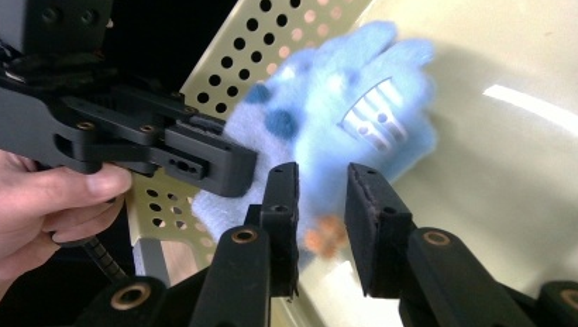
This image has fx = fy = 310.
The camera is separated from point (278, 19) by 213 mm.
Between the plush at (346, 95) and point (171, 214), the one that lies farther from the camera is point (171, 214).
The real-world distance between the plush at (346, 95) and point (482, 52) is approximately 99 mm.
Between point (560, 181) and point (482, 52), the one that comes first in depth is point (560, 181).
